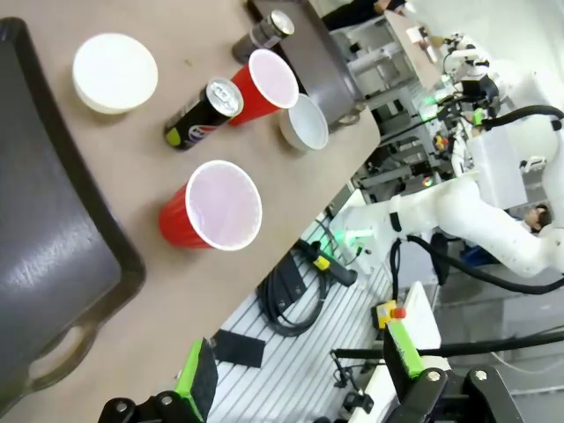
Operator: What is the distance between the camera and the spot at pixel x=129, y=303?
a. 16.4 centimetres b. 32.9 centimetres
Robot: b
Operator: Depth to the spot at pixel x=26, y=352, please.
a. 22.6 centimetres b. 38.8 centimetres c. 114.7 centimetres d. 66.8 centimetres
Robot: a
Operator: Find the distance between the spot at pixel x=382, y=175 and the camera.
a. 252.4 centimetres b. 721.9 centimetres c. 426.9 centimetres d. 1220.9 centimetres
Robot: a
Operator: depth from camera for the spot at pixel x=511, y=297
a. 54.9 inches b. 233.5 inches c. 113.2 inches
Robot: c
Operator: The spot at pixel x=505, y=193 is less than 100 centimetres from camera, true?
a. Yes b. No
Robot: b
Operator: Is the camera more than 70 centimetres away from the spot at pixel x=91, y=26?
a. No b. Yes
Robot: a
